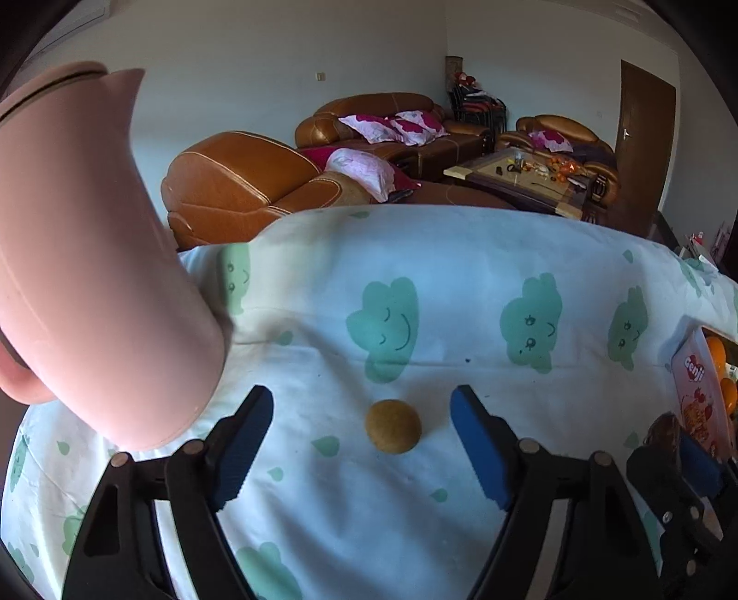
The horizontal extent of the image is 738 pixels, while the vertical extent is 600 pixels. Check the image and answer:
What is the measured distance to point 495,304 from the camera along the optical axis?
6.18 inches

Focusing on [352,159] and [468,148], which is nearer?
[352,159]

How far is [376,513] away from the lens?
0.352ft

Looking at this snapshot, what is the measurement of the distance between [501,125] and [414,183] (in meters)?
3.04

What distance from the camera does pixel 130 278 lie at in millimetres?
102

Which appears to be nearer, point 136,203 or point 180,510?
point 180,510

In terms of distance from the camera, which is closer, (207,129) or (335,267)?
(335,267)

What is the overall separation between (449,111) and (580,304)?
172.01 inches

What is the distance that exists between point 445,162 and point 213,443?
2.57 meters

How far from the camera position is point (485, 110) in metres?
2.64

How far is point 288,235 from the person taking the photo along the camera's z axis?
180 mm

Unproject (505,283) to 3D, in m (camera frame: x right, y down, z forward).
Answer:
(0.087, -0.019, 0.152)

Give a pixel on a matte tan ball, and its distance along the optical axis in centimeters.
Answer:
(393, 425), 12.3 centimeters

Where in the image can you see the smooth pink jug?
(92, 277)

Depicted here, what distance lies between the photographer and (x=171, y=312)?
134 mm

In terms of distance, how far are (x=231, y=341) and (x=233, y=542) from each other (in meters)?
0.14

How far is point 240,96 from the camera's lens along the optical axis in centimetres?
149.4

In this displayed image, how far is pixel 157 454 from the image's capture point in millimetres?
131

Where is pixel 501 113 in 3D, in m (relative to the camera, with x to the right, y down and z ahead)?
(1.928, -2.769, 2.773)
